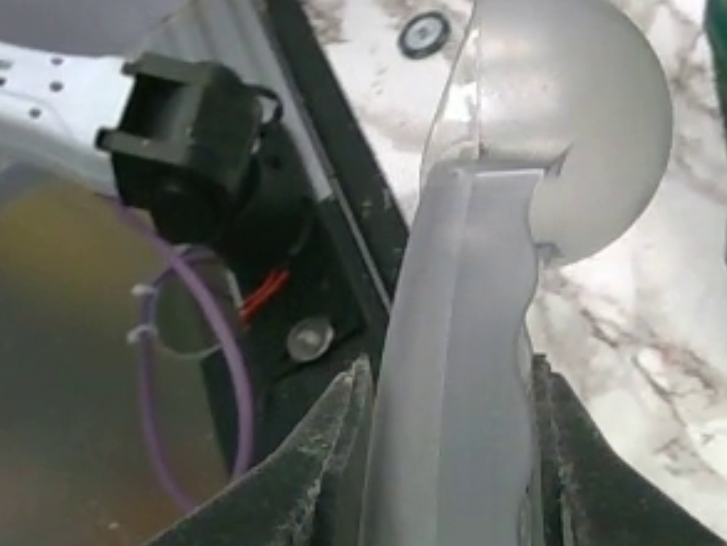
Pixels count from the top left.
### Let me know the depth of the spot at column 552, row 304.
[1] 0.528 meters [2] 0.272 meters
[1] 0.528 meters

### Which of these two is further from the camera: the spot at column 683, row 430, the spot at column 390, row 162?
[1] the spot at column 683, row 430 [2] the spot at column 390, row 162
[2] the spot at column 390, row 162

### Distance, the spot at column 465, row 284 to the spot at column 390, row 162?
[1] 1.935 meters [2] 0.499 meters [3] 0.983 meters
[2] 0.499 meters

### Check: the spot at column 6, row 472 nearer than 0.51 meters to camera?
[1] Yes [2] No
[2] No

### How far does the spot at column 465, row 284 lie from the point of view of this shot?
[1] 0.067 meters [2] 0.146 meters
[2] 0.146 meters

